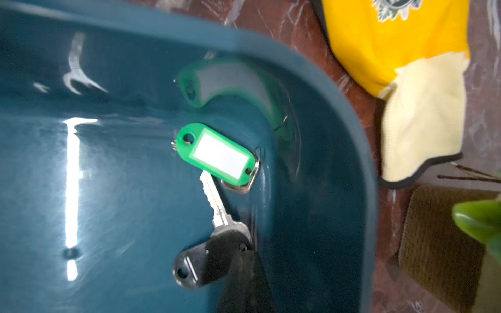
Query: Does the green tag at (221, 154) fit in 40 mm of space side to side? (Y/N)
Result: Y
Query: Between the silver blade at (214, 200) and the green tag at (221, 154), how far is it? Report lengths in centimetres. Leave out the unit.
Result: 2.7
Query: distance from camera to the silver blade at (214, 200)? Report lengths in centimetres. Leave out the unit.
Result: 10.7
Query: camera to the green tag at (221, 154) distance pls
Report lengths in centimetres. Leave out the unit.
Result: 10.2
